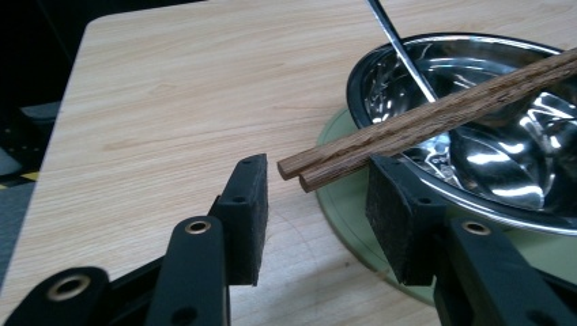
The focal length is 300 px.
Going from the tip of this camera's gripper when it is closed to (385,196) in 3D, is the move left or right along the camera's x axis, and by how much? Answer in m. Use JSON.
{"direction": "right", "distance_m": 0.018}

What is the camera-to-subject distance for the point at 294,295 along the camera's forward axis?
0.129 m

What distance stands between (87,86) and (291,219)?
0.212m

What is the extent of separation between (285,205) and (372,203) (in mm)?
73

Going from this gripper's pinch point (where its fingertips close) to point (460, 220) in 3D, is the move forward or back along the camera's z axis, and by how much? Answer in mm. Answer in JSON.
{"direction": "back", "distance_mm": 44}

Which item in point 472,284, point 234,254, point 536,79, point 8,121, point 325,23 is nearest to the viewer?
point 472,284

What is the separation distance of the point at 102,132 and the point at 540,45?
276 mm

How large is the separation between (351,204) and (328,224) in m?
0.016

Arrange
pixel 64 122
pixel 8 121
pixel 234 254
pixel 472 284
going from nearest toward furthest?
pixel 472 284 < pixel 234 254 < pixel 64 122 < pixel 8 121

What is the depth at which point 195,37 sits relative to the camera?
0.295m

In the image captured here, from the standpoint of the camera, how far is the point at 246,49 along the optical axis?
0.906 ft

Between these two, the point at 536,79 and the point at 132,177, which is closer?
the point at 536,79

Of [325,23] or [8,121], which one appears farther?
[8,121]

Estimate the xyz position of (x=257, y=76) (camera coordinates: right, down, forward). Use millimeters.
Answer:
(-26, -72, 245)

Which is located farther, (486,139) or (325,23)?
(325,23)

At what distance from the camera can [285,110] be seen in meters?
0.214

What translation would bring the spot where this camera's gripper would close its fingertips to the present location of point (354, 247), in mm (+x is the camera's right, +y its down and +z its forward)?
(22, 33, 27)

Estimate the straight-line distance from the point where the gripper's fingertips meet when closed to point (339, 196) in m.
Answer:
0.050

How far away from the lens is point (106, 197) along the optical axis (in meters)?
0.168

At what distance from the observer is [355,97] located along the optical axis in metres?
0.139

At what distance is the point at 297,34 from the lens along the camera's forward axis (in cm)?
29.3

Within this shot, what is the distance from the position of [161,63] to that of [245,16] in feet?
0.380

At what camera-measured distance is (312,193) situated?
165mm

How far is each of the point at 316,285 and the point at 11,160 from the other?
131.3 cm

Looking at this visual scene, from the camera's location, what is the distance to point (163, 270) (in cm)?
5.6

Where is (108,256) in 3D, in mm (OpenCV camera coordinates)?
(-89, 46, 144)

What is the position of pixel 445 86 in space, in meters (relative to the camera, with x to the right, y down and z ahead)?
(0.094, -0.047, 0.177)
